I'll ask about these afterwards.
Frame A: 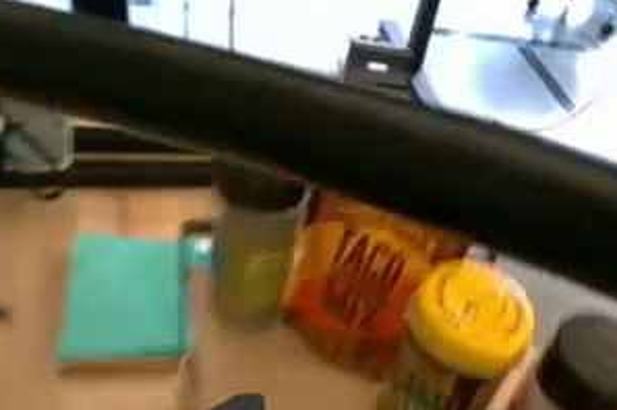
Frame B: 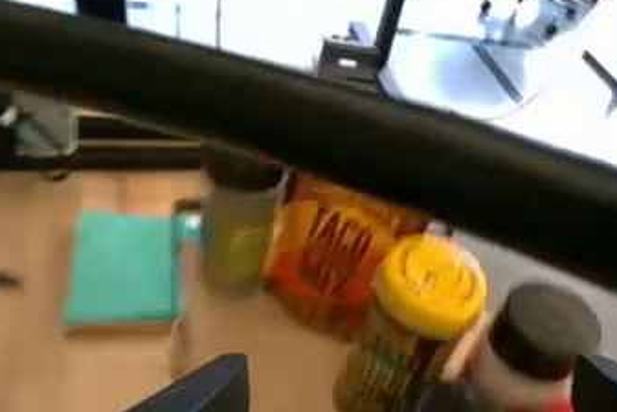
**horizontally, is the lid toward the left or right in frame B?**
Right

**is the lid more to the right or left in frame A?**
Right

